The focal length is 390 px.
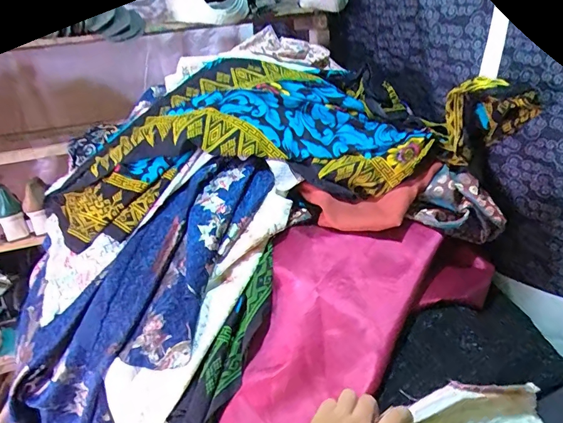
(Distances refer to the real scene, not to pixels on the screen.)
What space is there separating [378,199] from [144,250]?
0.38 metres

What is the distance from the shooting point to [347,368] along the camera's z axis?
1.555 ft

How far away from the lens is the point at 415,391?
0.47 metres

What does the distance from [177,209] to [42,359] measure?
0.32 meters

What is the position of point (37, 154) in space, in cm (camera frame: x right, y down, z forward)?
(-59.4, -13.8, 95.8)

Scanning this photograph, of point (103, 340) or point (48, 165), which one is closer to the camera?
point (103, 340)

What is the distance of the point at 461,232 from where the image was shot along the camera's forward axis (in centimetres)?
68.9

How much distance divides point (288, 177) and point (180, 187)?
177 mm

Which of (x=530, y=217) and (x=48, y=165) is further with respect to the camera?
(x=48, y=165)

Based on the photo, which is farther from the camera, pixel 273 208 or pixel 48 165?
pixel 48 165

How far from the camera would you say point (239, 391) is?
0.48 meters

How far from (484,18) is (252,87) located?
16.37 inches

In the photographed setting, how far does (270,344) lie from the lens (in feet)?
1.68

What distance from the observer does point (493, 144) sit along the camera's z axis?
0.70 meters

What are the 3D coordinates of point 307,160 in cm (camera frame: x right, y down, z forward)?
(4.3, -8.5, 65.7)

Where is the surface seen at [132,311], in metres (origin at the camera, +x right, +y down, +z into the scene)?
(-0.219, 0.147, 0.579)

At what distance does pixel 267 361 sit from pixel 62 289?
0.38 m

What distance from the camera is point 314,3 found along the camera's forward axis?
39.96 inches

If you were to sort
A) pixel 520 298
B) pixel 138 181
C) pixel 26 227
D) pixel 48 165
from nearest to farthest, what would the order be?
1. pixel 138 181
2. pixel 520 298
3. pixel 26 227
4. pixel 48 165

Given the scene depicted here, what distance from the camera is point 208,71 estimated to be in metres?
0.81

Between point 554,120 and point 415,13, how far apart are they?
355mm

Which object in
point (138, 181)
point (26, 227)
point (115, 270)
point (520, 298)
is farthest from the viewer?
point (26, 227)

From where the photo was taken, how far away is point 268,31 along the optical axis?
90.1 centimetres
